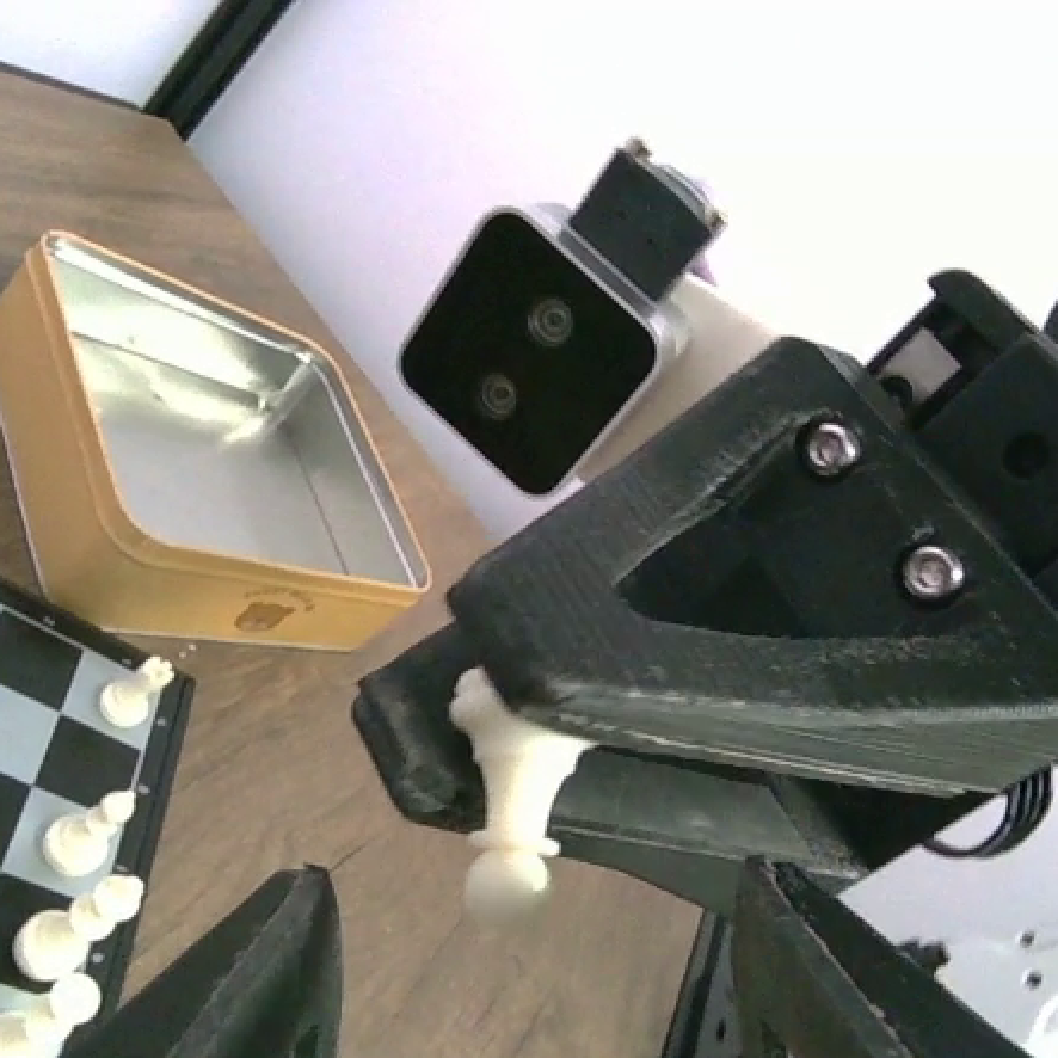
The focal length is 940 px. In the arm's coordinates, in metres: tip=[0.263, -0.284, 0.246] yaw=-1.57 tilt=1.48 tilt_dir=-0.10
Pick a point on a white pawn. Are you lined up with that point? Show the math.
White pawn: pixel (75, 846)
Going straight down, the gripper lands at: (538, 922)
Gap right in the image ≈ 0.005 m, ignoring height (the point only appears left of the landing spot because of the viewpoint)
Gap up in the image ≈ 0.139 m
Image right, in the arm's axes = (cos(yaw), sin(yaw)) = (cos(-1.57), sin(-1.57)) = (0.001, -1.000)
Image up, in the arm's axes = (-sin(yaw), cos(yaw)) = (1.000, 0.001)
Move = gap right × image right + gap up × image up = 0.005 × (0.001, -1.000) + 0.139 × (1.000, 0.001) = (0.139, -0.005) m
Target = tip + move = (0.263, -0.284) + (0.139, -0.005) = (0.402, -0.289) m
Length of the move = √(0.139² + (-0.005)²) = 0.139 m
Lined up (within 0.02 m)? 0.139 ≥ 0.02, so no
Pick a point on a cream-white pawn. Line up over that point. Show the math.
Cream-white pawn: pixel (53, 942)
Going straight down, the gripper lands at: (538, 922)
Gap right in the image ≈ 0.012 m, ignoring height (the point only appears left of the landing spot because of the viewpoint)
Gap up in the image ≈ 0.106 m, ignoring height (the point only appears below the landing spot because of the viewpoint)
Image right, in the arm's axes = (cos(yaw), sin(yaw)) = (cos(-1.57), sin(-1.57)) = (0.001, -1.000)
Image up, in the arm's axes = (-sin(yaw), cos(yaw)) = (1.000, 0.001)
Move = gap right × image right + gap up × image up = 0.012 × (0.001, -1.000) + 0.106 × (1.000, 0.001) = (0.106, -0.012) m
Target = tip + move = (0.263, -0.284) + (0.106, -0.012) = (0.369, -0.296) m
Length of the move = √(0.106² + (-0.012)²) = 0.107 m
Lined up to begin with (within 0.02 m)? 0.107 ≥ 0.02, so no
